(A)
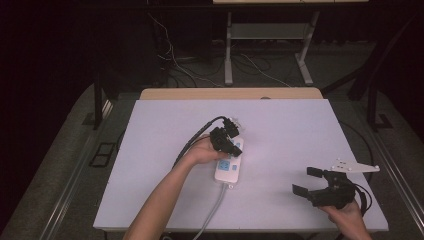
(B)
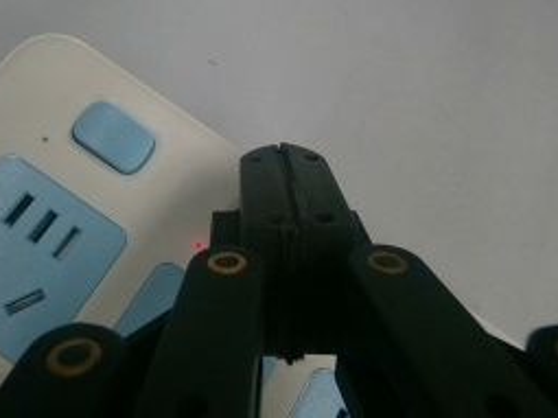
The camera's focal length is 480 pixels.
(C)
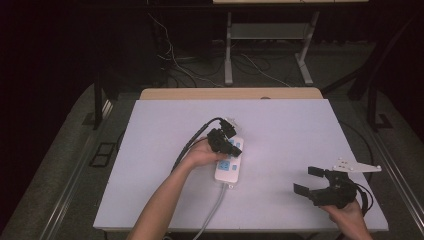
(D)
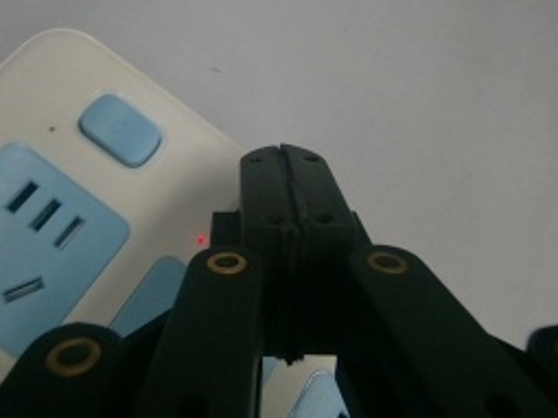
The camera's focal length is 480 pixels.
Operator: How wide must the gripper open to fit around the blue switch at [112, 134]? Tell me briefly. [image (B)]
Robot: 12 millimetres
